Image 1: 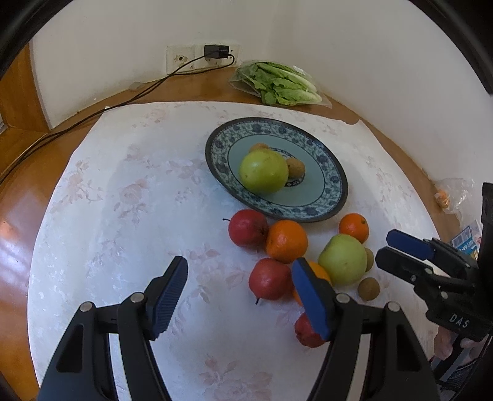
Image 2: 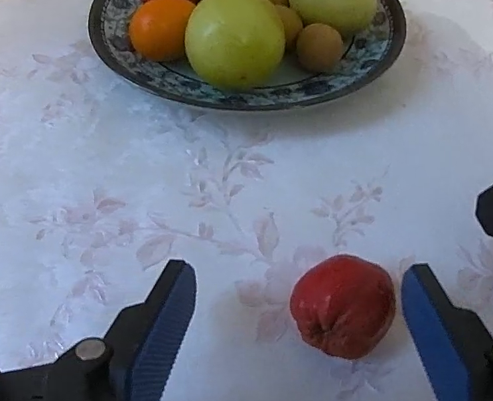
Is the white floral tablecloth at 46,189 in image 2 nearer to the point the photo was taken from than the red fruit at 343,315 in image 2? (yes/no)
No
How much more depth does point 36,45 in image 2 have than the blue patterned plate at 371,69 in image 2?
30mm
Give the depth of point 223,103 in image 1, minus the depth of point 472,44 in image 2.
96mm
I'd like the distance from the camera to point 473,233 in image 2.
155mm
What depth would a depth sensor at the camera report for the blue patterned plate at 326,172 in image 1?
227mm
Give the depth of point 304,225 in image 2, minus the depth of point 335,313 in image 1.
91mm
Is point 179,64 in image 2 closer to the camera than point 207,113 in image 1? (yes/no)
Yes
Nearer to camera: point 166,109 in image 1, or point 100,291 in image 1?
Point 100,291 in image 1
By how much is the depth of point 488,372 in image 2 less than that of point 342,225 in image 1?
103mm
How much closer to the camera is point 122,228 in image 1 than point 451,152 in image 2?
29mm
